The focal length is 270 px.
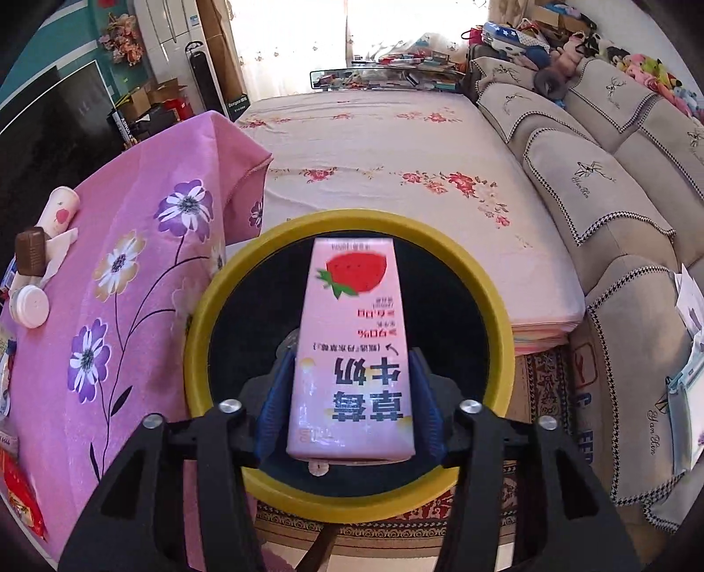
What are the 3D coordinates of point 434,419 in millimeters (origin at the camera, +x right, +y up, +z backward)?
(26, -41, -74)

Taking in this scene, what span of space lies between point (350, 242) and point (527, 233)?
926 millimetres

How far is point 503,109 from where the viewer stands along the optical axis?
1052 mm

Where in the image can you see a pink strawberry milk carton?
(352, 352)

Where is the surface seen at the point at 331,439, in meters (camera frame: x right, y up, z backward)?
(-0.006, -0.052, -0.082)

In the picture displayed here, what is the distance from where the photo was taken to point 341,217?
22.6 centimetres

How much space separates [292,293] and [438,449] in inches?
8.65

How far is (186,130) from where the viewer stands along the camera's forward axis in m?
0.26

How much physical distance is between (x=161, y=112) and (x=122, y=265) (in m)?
2.10

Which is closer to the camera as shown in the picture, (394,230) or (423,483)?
(423,483)

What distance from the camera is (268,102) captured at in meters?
1.79

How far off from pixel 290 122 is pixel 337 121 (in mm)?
312

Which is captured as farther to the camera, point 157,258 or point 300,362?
point 157,258

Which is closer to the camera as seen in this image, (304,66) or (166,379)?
(166,379)

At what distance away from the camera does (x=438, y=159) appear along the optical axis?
1.08 meters

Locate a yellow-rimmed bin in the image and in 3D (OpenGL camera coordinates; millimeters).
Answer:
[198, 317], at (-116, -23, -185)

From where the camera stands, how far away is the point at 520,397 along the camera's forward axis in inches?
27.68

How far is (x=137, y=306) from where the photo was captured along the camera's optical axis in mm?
143

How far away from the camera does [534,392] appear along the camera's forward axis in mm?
703
